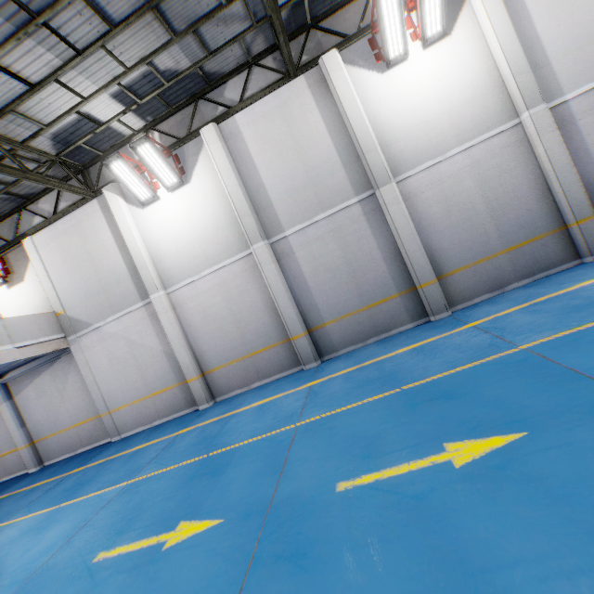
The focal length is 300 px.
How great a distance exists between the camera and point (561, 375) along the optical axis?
3676 millimetres

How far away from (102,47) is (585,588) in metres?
10.8

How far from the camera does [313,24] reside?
27.5ft

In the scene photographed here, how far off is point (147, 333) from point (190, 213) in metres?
4.35

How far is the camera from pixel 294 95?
8672 millimetres

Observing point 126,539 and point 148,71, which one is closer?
point 126,539

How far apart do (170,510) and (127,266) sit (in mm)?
8054

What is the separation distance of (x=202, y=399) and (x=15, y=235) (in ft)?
30.0

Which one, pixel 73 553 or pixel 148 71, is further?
pixel 148 71

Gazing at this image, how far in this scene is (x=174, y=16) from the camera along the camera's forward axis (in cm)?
680

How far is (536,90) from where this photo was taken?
7.41 meters

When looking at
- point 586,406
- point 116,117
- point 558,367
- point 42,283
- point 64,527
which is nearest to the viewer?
point 586,406

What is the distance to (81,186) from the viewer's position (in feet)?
32.4

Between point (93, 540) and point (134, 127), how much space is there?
34.7 ft

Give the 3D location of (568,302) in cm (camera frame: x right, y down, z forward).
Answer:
(523, 10, 572)

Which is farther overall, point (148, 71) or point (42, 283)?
point (42, 283)

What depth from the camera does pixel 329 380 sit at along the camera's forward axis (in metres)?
7.17

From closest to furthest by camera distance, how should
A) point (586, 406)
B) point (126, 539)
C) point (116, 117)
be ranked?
point (586, 406)
point (126, 539)
point (116, 117)

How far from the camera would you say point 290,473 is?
411 centimetres

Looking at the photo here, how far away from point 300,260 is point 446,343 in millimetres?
4648

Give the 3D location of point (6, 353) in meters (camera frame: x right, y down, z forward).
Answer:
(-8.69, 1.68, 8.90)

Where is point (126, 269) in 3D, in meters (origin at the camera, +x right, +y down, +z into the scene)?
(-5.82, -0.94, 10.15)

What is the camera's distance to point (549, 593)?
5.80 feet
